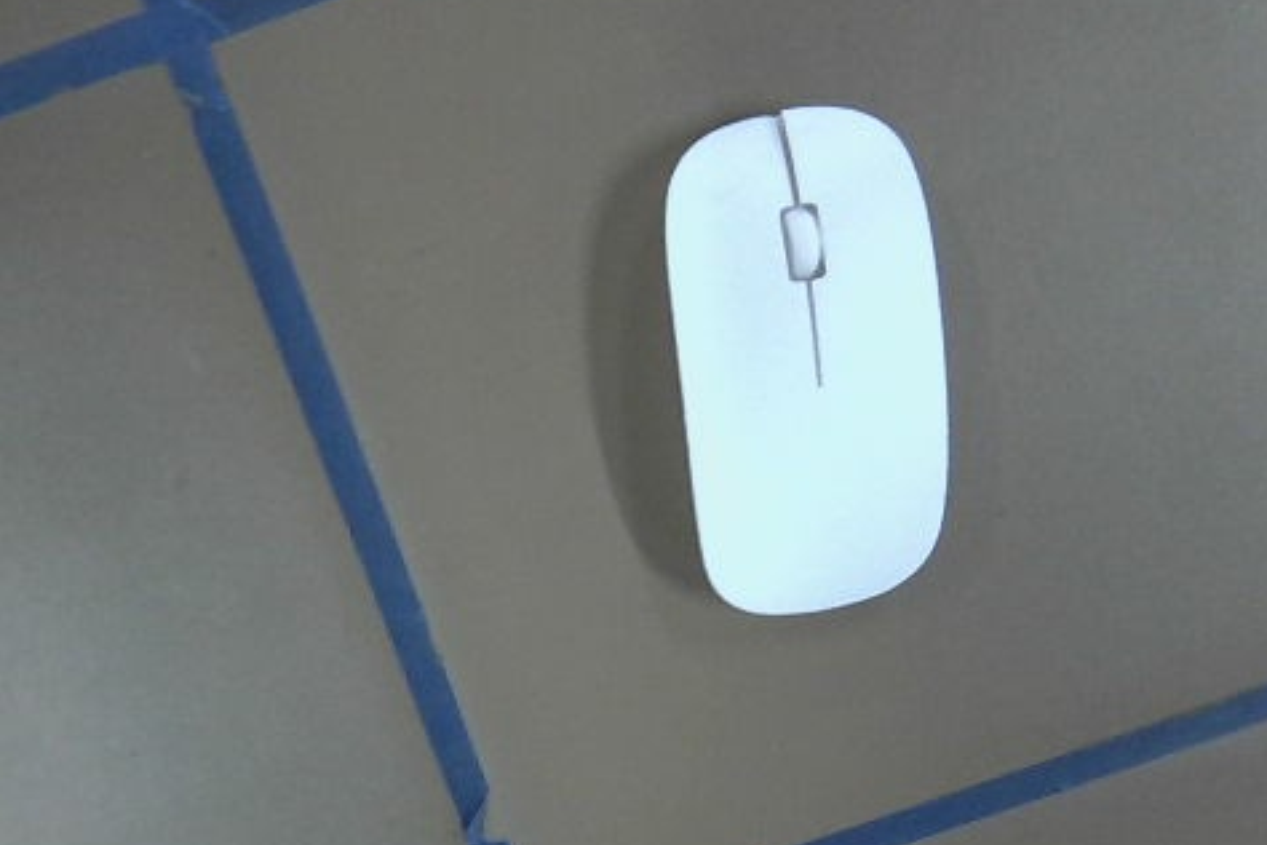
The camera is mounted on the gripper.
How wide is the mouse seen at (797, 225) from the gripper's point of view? 57 millimeters
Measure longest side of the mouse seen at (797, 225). 112 millimeters
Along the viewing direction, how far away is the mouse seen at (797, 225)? 261 millimeters
